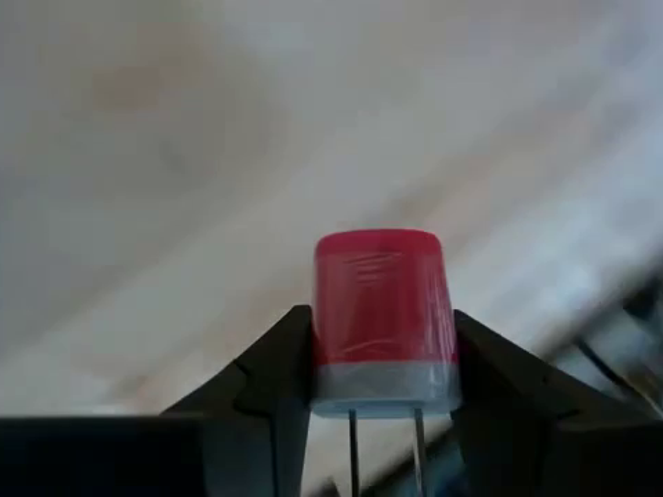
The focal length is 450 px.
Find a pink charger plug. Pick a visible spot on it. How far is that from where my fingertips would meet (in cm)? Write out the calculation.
Where the fingertips would meet: pixel (380, 328), depth ≈ 10.9 cm
Pink charger plug: pixel (384, 311), depth ≈ 8.1 cm
Ahead = object depth − fingertip depth = 8.1 − 10.9 = -2.8 cm
Right of the fingertips ≈ -0.2 cm
Down from the fingertips ≈ -0.8 cm
Distance = √(ahead² + right² + down²) = √((-2.8)² + (-0.2)² + (-0.8)²) = 2.9 cm
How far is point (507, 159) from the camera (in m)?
0.205
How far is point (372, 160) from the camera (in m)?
0.158
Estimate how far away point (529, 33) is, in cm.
15.7
